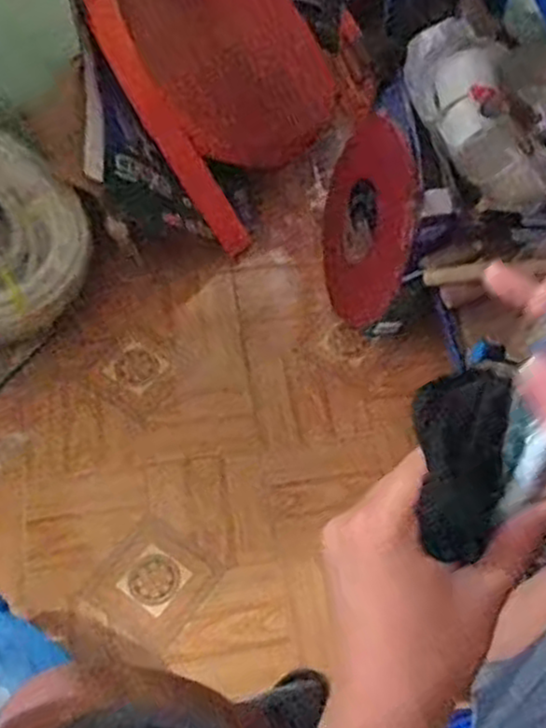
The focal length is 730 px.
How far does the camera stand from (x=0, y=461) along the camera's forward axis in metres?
1.297

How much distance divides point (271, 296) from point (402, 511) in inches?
45.52

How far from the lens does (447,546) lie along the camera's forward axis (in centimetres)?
31.1

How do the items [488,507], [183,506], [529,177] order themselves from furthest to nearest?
[183,506] > [529,177] > [488,507]

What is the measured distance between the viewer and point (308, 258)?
1501 millimetres

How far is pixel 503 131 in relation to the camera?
1.095 meters

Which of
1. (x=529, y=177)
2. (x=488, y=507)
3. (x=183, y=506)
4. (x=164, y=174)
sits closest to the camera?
(x=488, y=507)

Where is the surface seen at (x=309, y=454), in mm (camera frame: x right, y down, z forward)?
(65, 158, 1244)

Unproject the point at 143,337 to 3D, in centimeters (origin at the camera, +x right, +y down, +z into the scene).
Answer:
(-23.9, -4.4, 140.7)

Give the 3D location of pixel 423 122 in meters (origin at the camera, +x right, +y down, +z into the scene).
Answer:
(0.243, -0.380, 1.191)

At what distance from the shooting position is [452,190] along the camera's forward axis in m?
1.168

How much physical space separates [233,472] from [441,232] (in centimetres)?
52.3

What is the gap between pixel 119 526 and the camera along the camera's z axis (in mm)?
1233

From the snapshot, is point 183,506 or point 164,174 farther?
point 164,174

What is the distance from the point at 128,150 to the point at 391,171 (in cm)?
48.0

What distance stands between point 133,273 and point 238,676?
2.494ft

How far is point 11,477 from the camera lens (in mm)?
1281

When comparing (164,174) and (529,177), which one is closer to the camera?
(529,177)

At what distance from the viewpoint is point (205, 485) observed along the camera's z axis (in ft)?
4.103

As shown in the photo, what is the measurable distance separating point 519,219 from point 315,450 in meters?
0.492

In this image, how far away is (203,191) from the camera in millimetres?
1466

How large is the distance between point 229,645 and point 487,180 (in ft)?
2.619

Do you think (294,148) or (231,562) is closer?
(231,562)
